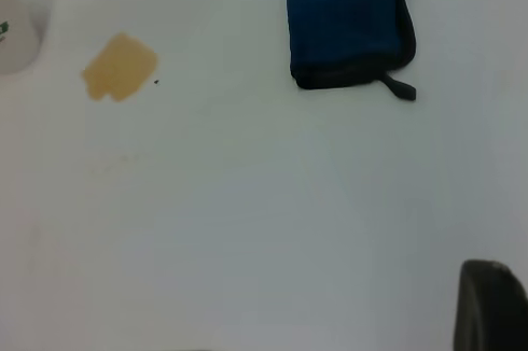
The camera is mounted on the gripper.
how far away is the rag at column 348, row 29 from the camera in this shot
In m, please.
0.583

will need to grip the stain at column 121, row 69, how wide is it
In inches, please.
2.8

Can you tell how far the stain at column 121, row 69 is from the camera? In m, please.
0.603

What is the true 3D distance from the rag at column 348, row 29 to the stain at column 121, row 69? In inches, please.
8.3

